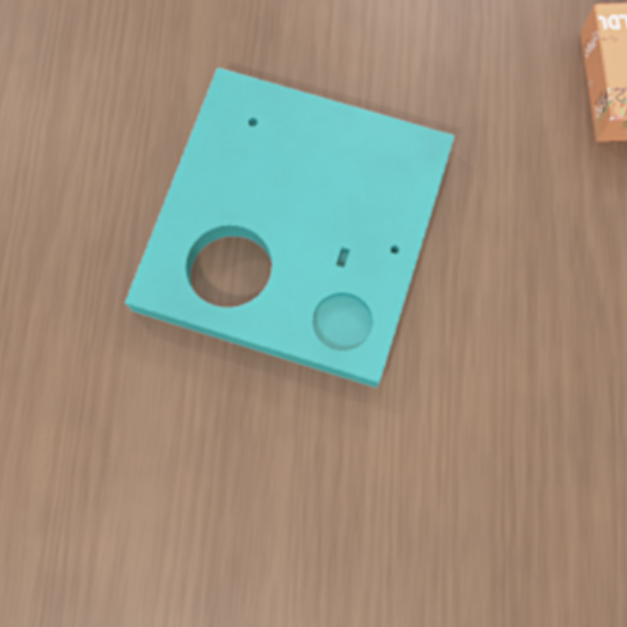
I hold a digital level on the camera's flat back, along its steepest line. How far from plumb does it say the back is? 75 deg
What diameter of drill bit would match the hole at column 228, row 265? 3.8cm
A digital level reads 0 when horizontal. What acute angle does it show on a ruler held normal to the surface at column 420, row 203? 90 deg
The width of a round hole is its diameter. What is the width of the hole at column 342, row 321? 2.6cm
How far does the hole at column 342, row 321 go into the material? 0.6cm
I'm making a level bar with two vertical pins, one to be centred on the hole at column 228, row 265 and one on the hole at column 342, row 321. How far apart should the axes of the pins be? 5.6cm
